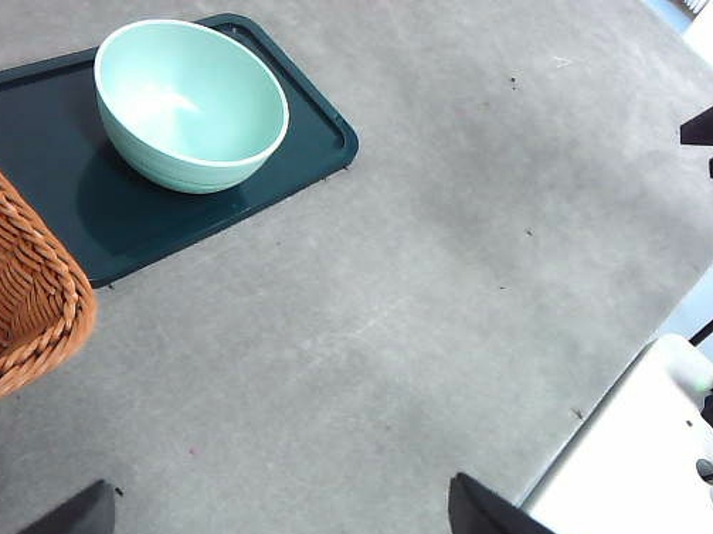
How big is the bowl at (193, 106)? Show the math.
Actual size ≈ 12.1 cm
Edges: (115, 32), (254, 171)
Size in pixels = √((254 - 115)² + (171 - 32)²) = 197 px
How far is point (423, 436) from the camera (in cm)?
40.5
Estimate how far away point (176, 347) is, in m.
0.375
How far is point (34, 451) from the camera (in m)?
0.322
